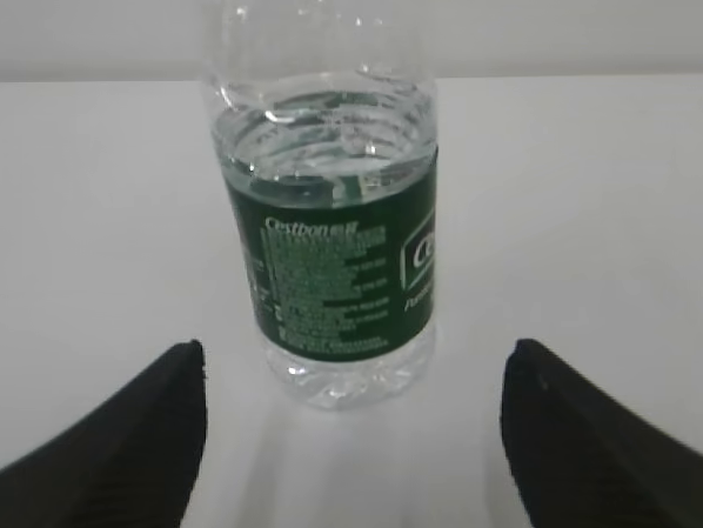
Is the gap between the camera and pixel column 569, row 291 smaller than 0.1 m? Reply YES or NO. NO.
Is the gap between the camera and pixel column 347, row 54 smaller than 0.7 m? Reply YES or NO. YES.
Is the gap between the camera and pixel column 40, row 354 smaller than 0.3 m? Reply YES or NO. YES.
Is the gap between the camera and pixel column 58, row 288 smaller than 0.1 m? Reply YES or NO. NO.
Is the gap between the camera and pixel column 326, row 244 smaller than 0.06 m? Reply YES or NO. NO.
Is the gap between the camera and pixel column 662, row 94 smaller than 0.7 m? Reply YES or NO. YES.
